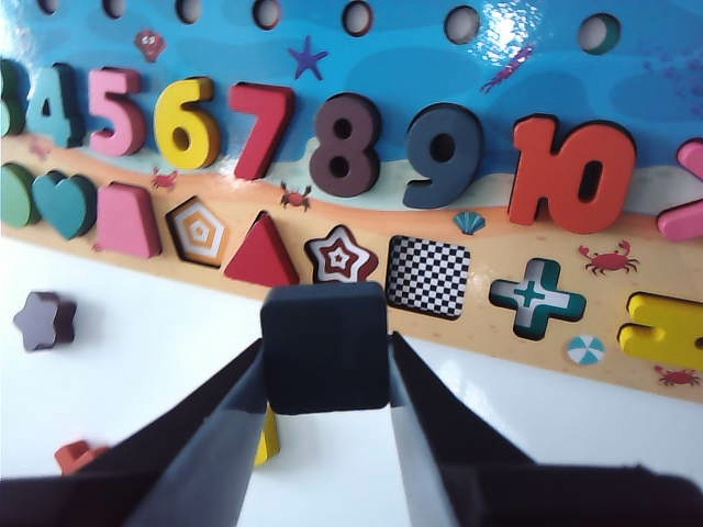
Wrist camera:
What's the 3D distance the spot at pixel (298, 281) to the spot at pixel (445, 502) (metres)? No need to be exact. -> 0.17
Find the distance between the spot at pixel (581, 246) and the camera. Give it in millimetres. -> 184
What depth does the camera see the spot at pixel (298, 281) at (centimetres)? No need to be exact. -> 23
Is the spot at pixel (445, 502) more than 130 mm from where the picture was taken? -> No.
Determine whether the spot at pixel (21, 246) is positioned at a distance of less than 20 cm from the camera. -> No.
